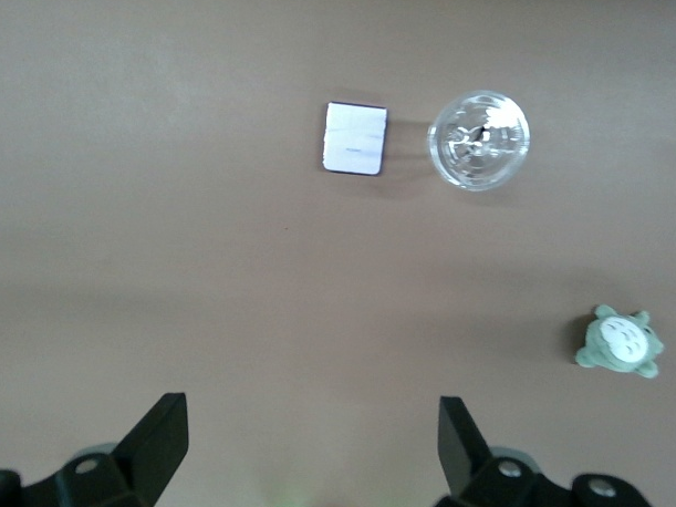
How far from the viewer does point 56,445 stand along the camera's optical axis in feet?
2.205

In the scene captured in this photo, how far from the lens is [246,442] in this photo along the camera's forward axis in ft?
2.185

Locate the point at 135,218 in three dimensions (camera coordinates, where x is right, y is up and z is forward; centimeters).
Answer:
(-27.8, 4.8, 59.1)

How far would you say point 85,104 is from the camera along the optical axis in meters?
0.560

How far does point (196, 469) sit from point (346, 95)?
609 mm

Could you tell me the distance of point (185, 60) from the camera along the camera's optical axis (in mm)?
547

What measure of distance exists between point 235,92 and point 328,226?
0.212 meters

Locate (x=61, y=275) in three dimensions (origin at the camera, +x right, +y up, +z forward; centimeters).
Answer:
(-39.3, -3.1, 61.0)

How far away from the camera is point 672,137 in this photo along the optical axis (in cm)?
55.8

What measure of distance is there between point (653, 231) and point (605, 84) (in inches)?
8.46

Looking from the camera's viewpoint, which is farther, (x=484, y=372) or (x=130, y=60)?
(x=484, y=372)

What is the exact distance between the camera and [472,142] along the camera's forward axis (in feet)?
1.416

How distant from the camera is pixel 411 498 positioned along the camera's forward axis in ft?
2.249

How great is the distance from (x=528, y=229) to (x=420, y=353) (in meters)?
0.234

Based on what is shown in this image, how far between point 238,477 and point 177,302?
11.86 inches

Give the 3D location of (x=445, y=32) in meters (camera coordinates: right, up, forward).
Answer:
(0.136, 0.281, 0.537)

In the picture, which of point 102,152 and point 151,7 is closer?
point 151,7

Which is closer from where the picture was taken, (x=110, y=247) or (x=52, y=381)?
(x=110, y=247)

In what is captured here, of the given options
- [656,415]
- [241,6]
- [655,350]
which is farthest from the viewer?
[656,415]

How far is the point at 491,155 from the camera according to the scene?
0.432 m

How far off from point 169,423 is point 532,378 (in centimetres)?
62.2

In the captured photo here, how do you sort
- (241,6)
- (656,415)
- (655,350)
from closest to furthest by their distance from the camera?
(241,6)
(655,350)
(656,415)

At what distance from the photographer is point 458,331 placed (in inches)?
24.47
